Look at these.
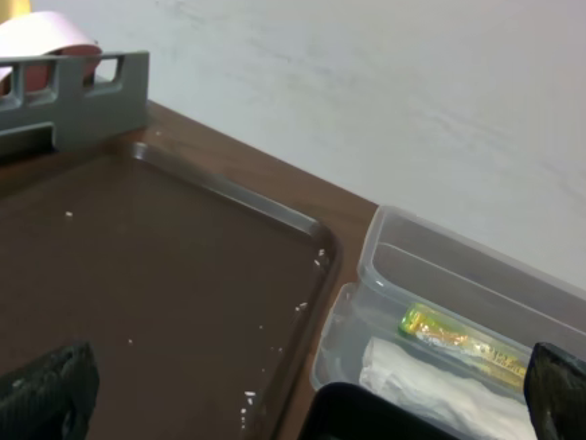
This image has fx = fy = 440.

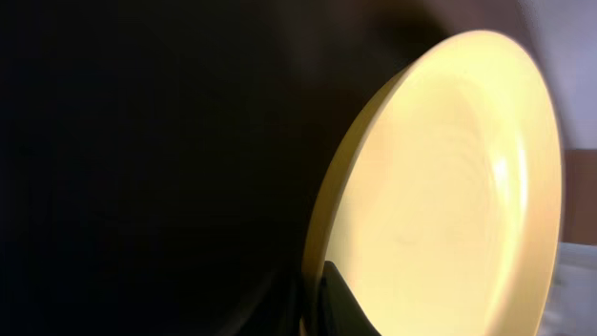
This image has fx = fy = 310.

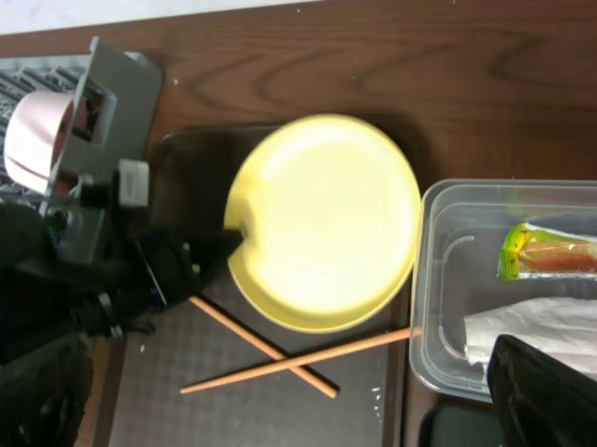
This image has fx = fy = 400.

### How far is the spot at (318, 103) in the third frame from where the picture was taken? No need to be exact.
418 mm

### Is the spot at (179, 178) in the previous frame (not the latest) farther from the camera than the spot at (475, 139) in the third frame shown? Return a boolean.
False

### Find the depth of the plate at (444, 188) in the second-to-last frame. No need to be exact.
149 mm

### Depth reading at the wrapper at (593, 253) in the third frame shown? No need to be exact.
293 mm

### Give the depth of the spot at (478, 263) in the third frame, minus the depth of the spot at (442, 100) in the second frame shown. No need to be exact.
191 mm

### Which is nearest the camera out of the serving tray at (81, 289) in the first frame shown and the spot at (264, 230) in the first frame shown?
The serving tray at (81, 289) in the first frame shown

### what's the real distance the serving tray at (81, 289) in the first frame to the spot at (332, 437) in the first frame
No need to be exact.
202 mm

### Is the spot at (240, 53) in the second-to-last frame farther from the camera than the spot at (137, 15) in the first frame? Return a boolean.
False

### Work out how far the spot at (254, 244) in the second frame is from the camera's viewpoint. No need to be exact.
104 mm

